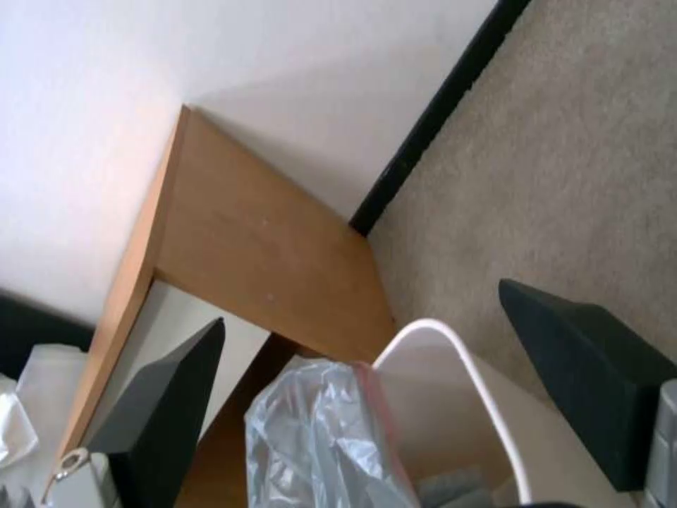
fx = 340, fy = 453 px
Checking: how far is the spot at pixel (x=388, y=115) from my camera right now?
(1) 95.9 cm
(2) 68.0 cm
(2) 68.0 cm
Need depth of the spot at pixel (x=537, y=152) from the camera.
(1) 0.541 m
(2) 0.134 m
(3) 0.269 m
(1) 0.541 m
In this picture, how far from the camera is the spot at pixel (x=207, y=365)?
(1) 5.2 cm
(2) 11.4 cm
(2) 11.4 cm
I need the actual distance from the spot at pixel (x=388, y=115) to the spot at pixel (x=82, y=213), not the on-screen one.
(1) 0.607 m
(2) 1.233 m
(1) 0.607 m
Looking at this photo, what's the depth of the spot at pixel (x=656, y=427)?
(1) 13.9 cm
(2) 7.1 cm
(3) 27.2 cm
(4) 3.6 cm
(2) 7.1 cm
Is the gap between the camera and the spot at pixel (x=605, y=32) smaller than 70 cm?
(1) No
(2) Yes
(2) Yes
